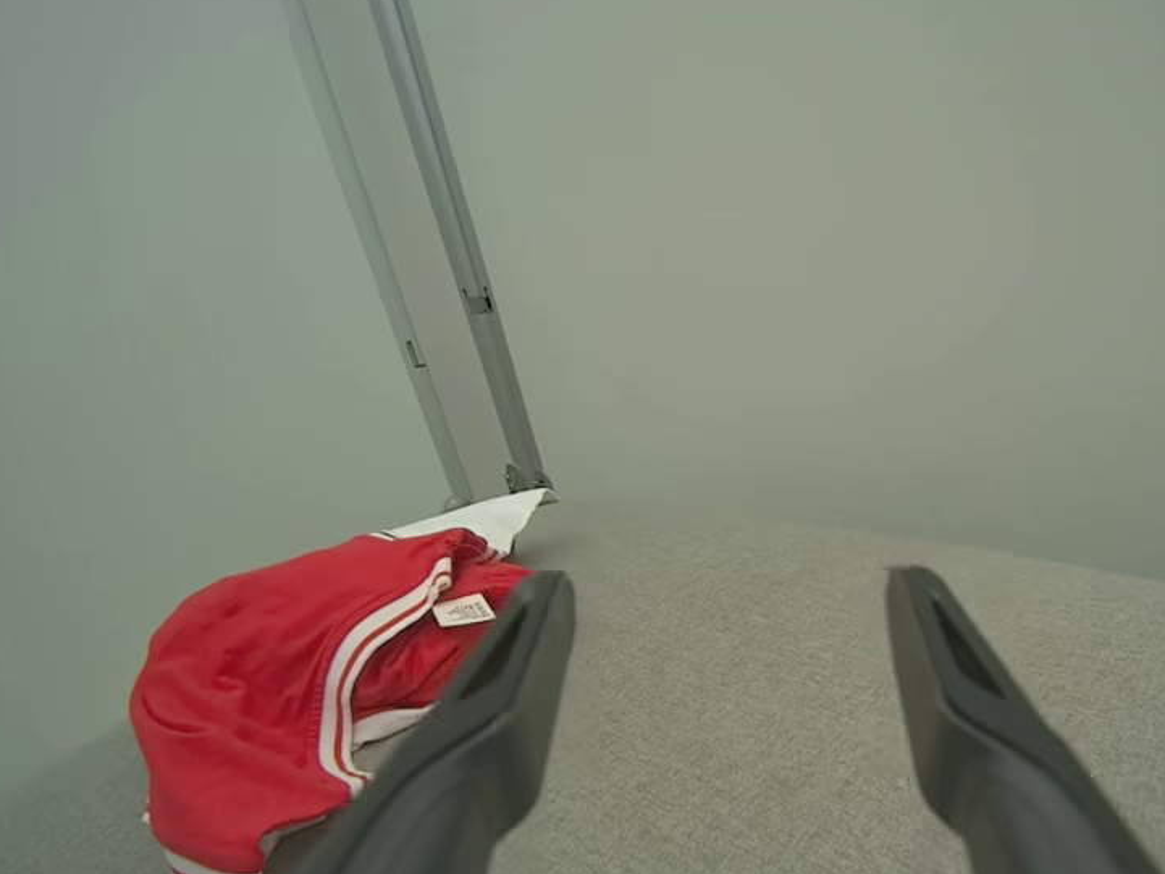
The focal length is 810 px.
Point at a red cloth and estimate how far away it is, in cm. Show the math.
Location: (304, 647)
Edges: (156, 836), (399, 540)
Size in the image = √((399 - 156)² + (836 - 540)²) = 383 px
Actual size ≈ 15.7 cm
Distance from the camera = focal length × actual size / size in the image = 810 × 15.7 / 383 = 33.2 cm
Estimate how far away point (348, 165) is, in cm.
79.4
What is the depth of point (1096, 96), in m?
0.512
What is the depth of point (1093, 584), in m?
0.383
